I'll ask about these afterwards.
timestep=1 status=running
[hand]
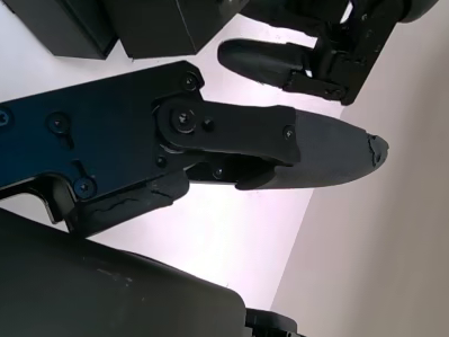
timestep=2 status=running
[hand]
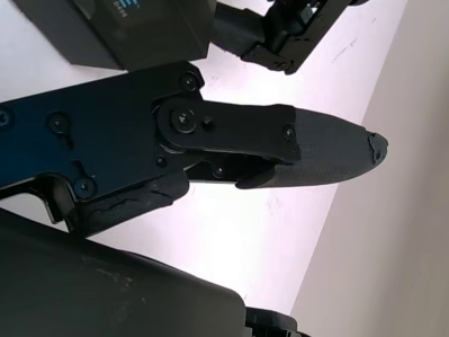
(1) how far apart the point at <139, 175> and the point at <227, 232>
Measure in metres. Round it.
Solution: roughly 0.37 meters
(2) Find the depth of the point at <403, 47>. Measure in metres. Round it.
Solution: Roughly 0.84 meters from the viewpoint.
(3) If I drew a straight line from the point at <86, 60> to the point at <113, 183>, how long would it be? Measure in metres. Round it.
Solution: Straight line: 0.15 meters.
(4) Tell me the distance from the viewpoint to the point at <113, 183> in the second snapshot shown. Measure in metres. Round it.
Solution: 0.08 meters, roughly.
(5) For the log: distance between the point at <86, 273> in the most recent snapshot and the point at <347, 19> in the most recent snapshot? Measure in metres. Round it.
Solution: Estimated: 0.62 meters.
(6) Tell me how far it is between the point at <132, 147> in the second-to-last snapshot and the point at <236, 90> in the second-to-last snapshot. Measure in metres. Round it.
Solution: Estimated: 0.36 meters.
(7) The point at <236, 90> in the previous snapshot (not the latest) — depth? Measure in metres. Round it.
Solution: The camera is 0.44 meters from the point at <236, 90> in the previous snapshot (not the latest).
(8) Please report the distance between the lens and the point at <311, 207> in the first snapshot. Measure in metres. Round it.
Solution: The camera is 0.75 meters from the point at <311, 207> in the first snapshot.
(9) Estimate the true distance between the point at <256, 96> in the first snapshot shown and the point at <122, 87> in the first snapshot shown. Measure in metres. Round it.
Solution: Just about 0.41 meters.
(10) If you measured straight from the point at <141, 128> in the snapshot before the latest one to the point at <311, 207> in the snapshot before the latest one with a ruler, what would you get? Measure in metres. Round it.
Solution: Best guess: 0.68 meters.
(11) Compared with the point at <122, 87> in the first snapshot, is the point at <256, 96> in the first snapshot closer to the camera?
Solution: no
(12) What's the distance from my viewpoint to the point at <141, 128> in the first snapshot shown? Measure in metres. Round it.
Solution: It's 0.09 meters away.
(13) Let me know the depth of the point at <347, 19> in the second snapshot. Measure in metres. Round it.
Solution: It's about 0.62 meters away.
